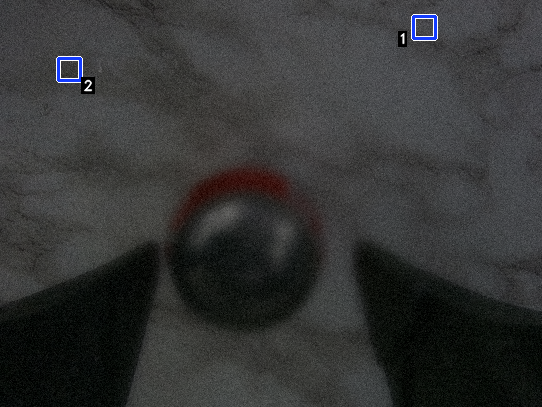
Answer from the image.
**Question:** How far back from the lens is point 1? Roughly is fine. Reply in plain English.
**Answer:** Along the camera's viewing axis, point 1 is 219 millimeters out.

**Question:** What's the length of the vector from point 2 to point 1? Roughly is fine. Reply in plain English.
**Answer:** The direct distance between point 2 and point 1 works out to 230 millimeters.

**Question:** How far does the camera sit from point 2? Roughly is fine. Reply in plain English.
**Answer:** As far as I can tell, point 2 is 211 millimeters from the camera.

